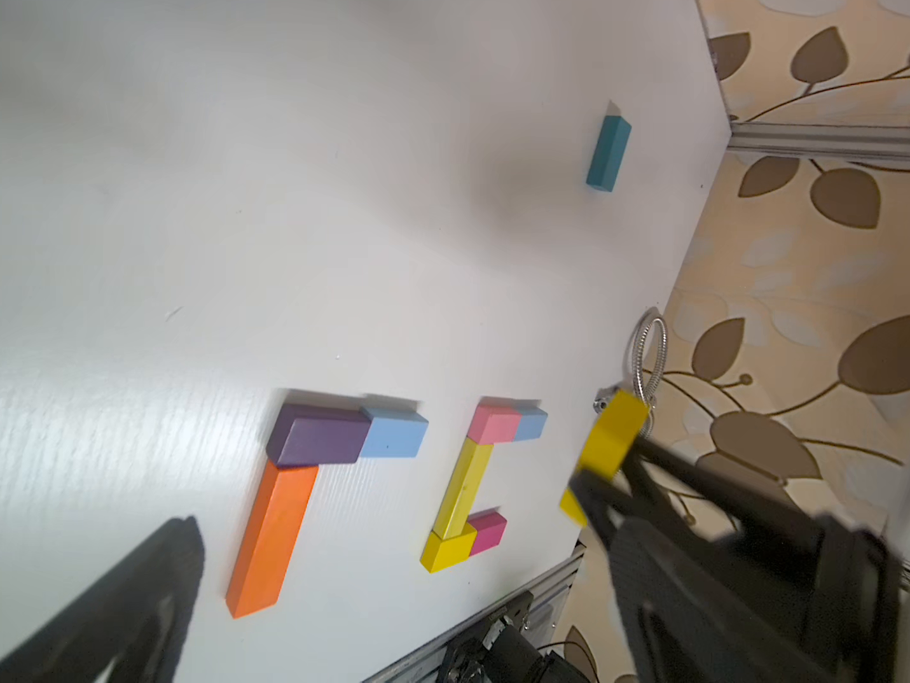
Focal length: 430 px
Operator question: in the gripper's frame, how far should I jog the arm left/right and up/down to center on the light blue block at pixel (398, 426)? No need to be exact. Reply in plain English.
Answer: In the gripper frame, pointing the fingers straight at the light blue block at pixel (398, 426) calls for a shift of 1 centimetre left and 12 centimetres down.
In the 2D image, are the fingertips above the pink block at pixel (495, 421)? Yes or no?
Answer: No.
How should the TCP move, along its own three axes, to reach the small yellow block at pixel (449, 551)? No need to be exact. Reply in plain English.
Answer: The fingertips need to go 4 centimetres right, 29 centimetres down and 19 centimetres forward.
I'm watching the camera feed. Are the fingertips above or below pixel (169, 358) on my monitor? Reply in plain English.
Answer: The fingertips appear below pixel (169, 358) in the picture.
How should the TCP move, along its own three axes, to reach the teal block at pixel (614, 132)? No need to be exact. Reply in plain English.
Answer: The fingertips need to go 19 centimetres right, 4 centimetres up and 35 centimetres forward.
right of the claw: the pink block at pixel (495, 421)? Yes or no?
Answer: Yes
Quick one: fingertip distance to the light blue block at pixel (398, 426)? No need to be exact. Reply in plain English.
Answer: About 20 centimetres straight-line.
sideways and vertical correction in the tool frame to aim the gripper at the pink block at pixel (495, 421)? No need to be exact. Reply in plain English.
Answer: To center the pink block at pixel (495, 421) on the tool axis, the gripper moves 8 centimetres right and 18 centimetres down.
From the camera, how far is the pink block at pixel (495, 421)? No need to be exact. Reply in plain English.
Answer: 39 centimetres, roughly.
